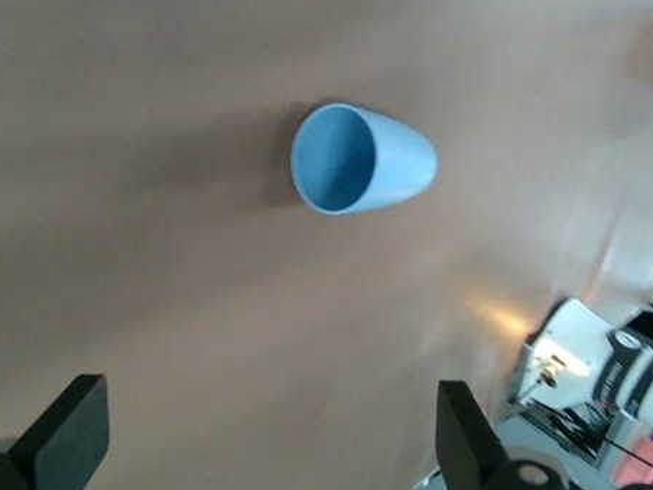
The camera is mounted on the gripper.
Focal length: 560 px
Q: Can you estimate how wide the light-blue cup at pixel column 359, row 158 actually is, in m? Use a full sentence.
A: The light-blue cup at pixel column 359, row 158 has a width of 0.112 meters.
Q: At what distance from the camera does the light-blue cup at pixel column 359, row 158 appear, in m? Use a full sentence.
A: The light-blue cup at pixel column 359, row 158 has a depth from the camera of 0.462 meters.
